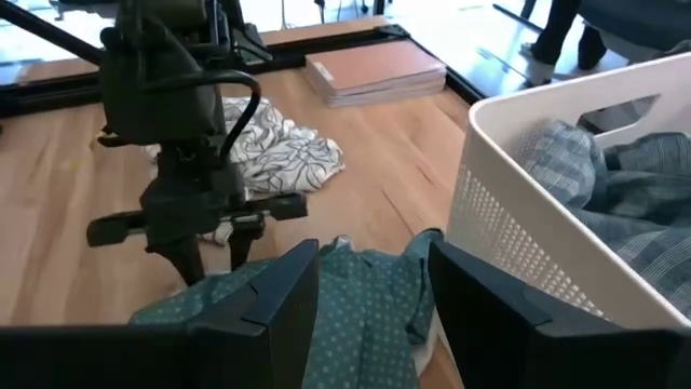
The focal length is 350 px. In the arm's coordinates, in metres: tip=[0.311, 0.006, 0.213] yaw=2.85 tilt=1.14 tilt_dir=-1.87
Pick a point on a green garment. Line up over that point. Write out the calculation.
Green garment: pixel (375, 307)
Where the gripper would land: below the image
Gap right in the image ≈ 0.012 m
Gap up in the image ≈ 0.063 m
Image right, in the arm's axes = (cos(yaw), sin(yaw)) = (cos(2.85), sin(2.85)) = (-0.958, 0.287)
Image up, in the arm's axes = (-sin(yaw), cos(yaw)) = (-0.287, -0.958)
Move = gap right × image right + gap up × image up = 0.012 × (-0.958, 0.287) + 0.063 × (-0.287, -0.958) = (-0.030, -0.057) m
Target = tip + move = (0.311, 0.006) + (-0.030, -0.057) = (0.281, -0.051) m
Length of the move = √((-0.030)² + (-0.057)²) = 0.064 m
Lined up before the move (within 0.02 m)? 0.064 ≥ 0.02, so no
